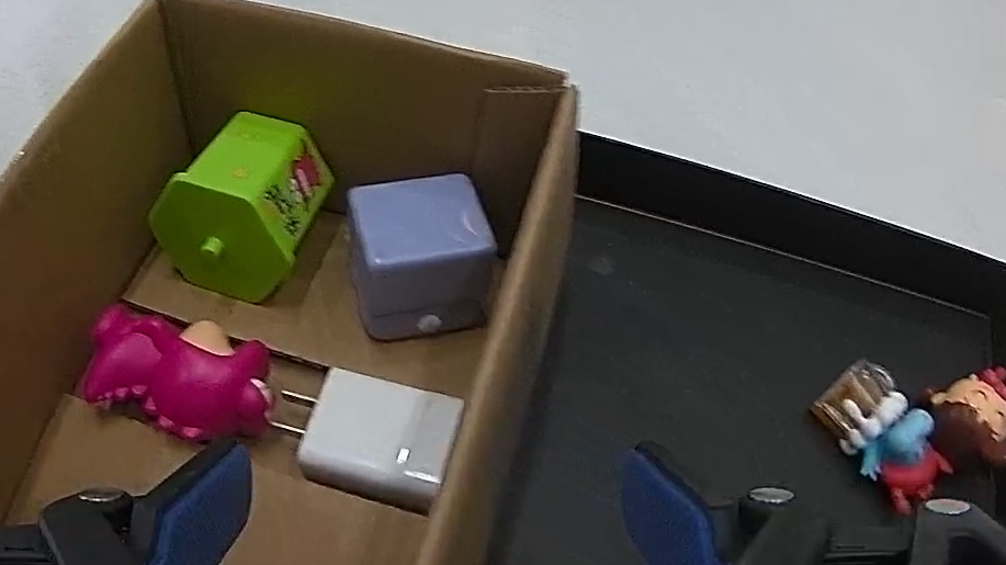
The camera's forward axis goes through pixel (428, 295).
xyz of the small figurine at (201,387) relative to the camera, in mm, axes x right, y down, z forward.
[-71, 37, 237]
